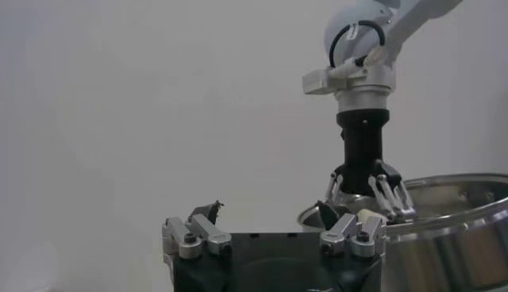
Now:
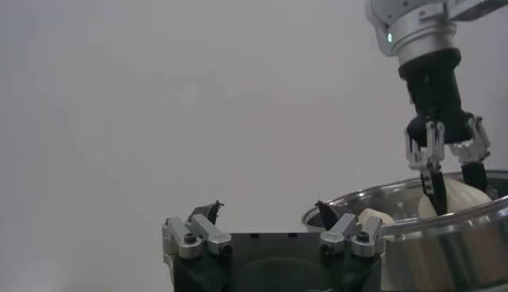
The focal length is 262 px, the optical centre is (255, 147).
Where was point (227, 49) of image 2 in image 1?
[227, 46]
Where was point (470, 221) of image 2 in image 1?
[465, 224]
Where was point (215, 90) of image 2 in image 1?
[214, 88]
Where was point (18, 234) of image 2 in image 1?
[13, 228]
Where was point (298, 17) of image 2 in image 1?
[300, 15]
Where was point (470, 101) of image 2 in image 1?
[469, 104]
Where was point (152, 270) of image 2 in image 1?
[148, 267]
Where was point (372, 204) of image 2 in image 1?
[369, 205]
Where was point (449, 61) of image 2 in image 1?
moved
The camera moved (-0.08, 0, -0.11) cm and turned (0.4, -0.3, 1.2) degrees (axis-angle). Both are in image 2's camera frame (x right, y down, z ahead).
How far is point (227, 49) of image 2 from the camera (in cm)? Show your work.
Same point in image 1: (227, 46)
Lens distortion: small
Without the rotation = (227, 46) rotated by (-0.4, 0.3, -1.2) degrees = (226, 49)
Parallax in x = 226 - 227 = -1 px, too small to triangulate
Estimated depth: about 70.4 cm
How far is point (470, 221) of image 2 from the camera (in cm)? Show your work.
Same point in image 1: (465, 224)
Lens distortion: small
Without the rotation = (465, 224) rotated by (-0.4, 0.3, -1.2) degrees = (469, 222)
Parallax in x = 469 - 470 = -1 px, too small to triangulate
Estimated depth: about 24.7 cm
